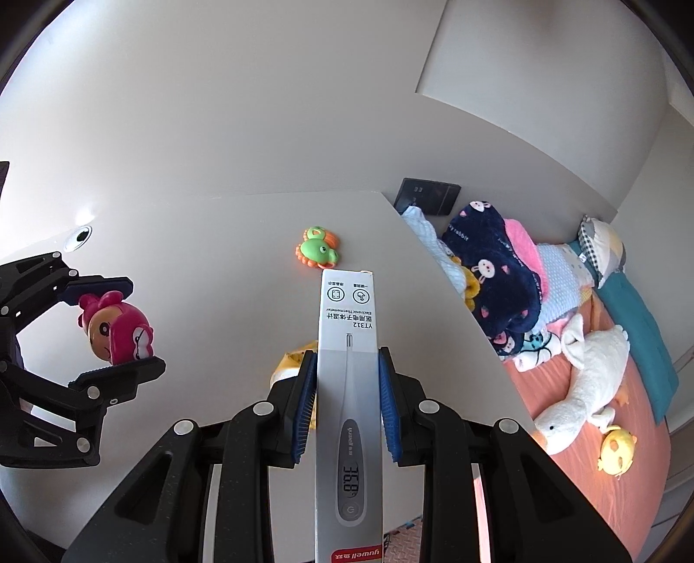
the spot at (x=349, y=471) z distance from camera: 8.1 centimeters
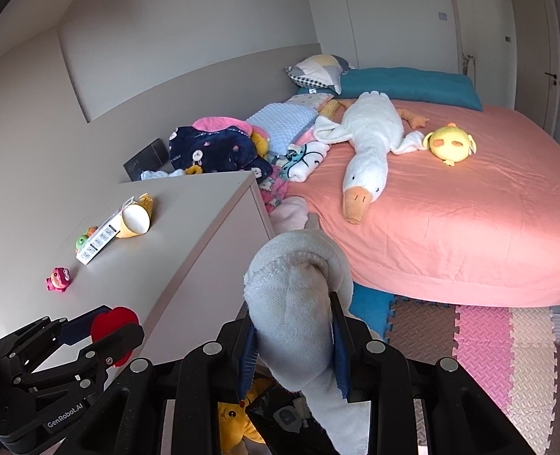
the spot at (x=327, y=443) z distance from camera: 55.4 centimeters
